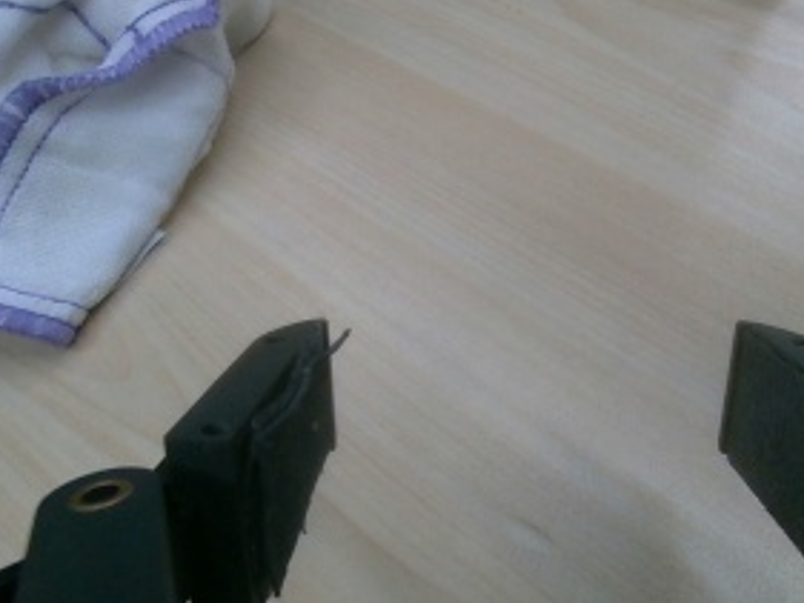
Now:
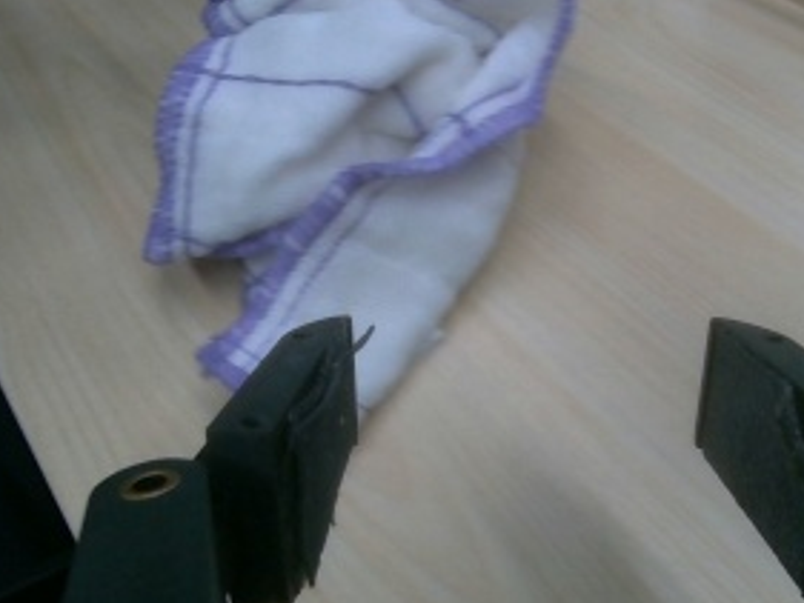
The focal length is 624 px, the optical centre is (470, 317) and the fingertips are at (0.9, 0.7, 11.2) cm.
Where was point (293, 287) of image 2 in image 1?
out of view
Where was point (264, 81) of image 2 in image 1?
out of view
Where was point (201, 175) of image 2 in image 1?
out of view
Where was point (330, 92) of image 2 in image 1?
out of view
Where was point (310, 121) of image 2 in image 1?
out of view
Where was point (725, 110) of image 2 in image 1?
[441, 3]
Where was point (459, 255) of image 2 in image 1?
[163, 159]
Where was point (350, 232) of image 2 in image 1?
[40, 148]
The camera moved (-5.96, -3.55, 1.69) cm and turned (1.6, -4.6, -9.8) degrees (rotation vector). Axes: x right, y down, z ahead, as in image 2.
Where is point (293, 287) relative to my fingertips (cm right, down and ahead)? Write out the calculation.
Match in image 1: out of view, so can't triangulate
Estimated depth ≈ 15.3 cm
Right of the camera = (x − centre x) × depth / focal length = (293 − 470) × 15.3 / 624 = -4.3 cm
Down from the camera = (y − centre y) × depth / focal length = (287 − 317) × 15.3 / 624 = -0.7 cm
From the fingertips = (right, down, depth) − fingertips = (-4.3, -0.7, 15.3) − (0.9, 0.7, 11.2) = (-5.2, -1.4, 4.1) cm
Is that point where the fingertips would close? no
